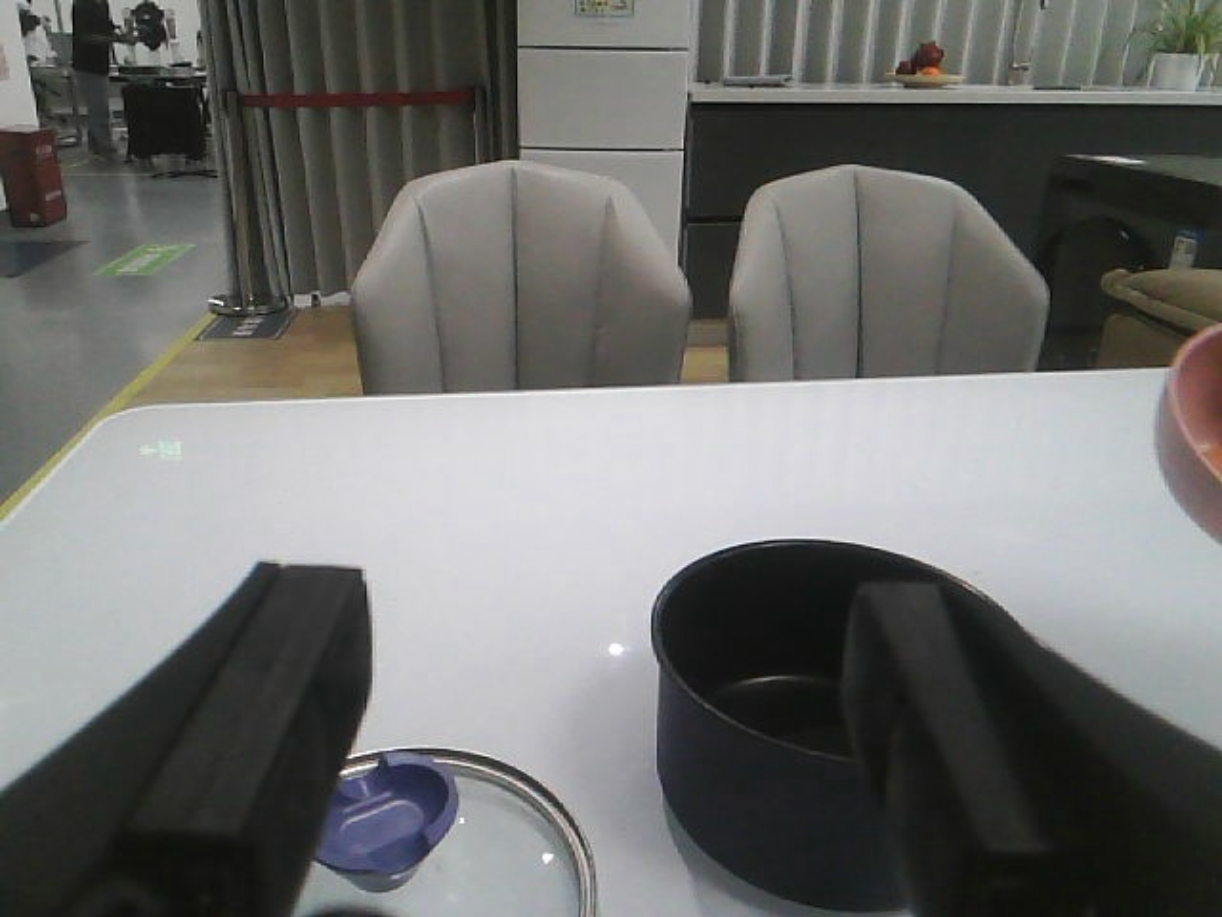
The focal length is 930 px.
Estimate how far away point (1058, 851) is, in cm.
7.4
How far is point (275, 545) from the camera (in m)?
0.663
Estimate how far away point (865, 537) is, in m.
0.689
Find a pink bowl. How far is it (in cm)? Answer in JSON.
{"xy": [1190, 419], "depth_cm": 41.7}
